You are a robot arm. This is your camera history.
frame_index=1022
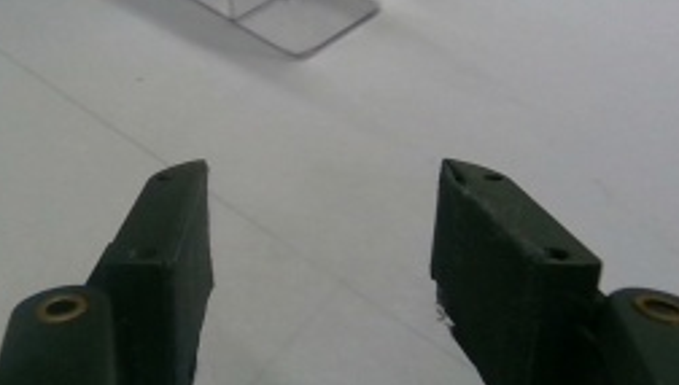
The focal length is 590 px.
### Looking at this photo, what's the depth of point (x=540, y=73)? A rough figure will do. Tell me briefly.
10 in, roughly.

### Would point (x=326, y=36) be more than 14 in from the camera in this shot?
No

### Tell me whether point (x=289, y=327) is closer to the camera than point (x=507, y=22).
Yes

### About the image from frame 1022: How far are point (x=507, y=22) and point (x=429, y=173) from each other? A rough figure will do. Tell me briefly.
~4 in

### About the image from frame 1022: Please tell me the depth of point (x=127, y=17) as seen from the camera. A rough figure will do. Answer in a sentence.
Point (x=127, y=17) sits about 11 in away.

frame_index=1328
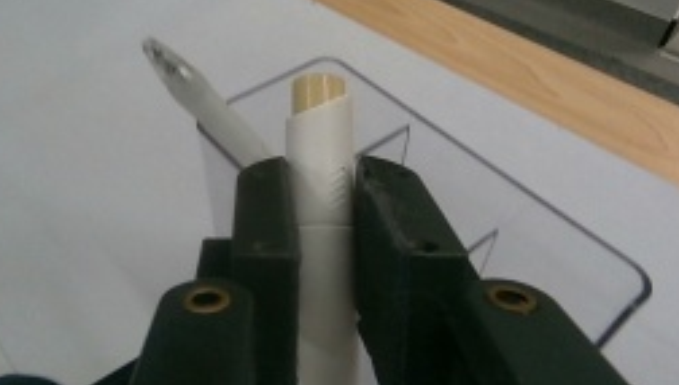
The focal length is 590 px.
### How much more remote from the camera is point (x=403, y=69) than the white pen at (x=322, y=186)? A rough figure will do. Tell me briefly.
Just about 12 in.

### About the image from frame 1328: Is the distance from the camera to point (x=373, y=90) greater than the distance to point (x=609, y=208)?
Yes

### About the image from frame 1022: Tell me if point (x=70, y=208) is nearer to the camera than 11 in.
Yes

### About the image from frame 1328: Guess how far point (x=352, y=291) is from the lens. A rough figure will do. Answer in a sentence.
It's 4 in away.

